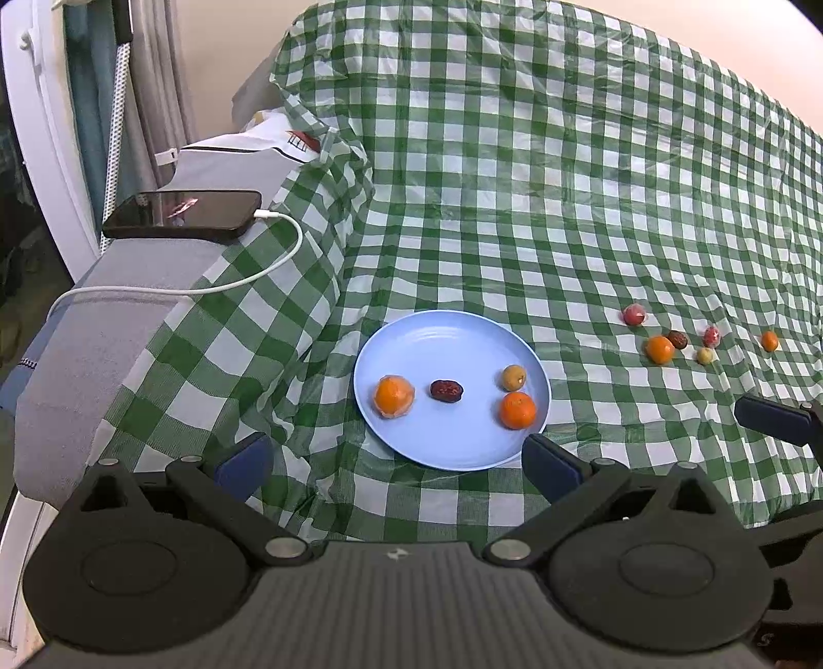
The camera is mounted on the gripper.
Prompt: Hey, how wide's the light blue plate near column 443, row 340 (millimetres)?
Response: About 198 millimetres.

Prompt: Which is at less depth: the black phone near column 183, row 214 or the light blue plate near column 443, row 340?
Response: The black phone, I think.

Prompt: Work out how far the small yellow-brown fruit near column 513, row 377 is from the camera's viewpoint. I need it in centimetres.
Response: It's 38.3 centimetres away.

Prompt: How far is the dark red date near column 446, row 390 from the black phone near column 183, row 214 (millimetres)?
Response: Roughly 309 millimetres.

